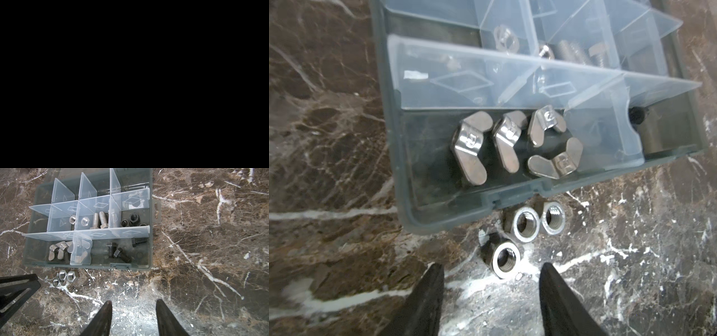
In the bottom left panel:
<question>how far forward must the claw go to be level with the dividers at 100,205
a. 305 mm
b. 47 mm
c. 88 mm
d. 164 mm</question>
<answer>d. 164 mm</answer>
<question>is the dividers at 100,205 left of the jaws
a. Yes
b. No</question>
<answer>a. Yes</answer>
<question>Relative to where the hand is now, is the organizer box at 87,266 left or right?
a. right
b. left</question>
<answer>b. left</answer>
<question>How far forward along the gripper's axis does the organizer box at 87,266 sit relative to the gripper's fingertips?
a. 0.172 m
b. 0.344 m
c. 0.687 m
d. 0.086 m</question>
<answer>d. 0.086 m</answer>
